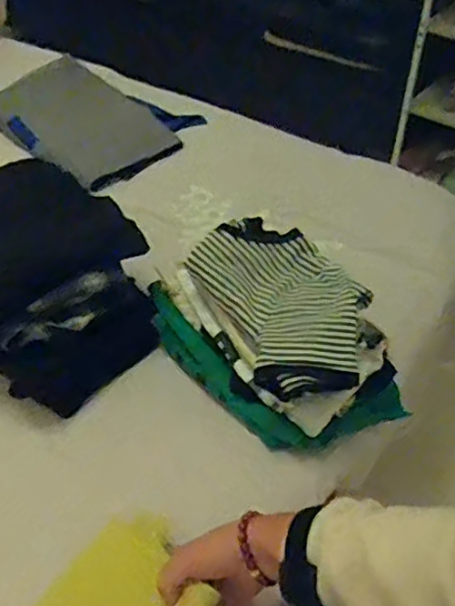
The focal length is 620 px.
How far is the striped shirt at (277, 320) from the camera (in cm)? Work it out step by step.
Opposite edges: (197, 243), (360, 383)
True span ≈ 25.4 cm
Span in the image = √((360 - 197)² + (383 - 243)²) = 215 px
Distance from the camera = focal length · true span / span in the image = 620 · 25.4 / 215 = 73.2 cm
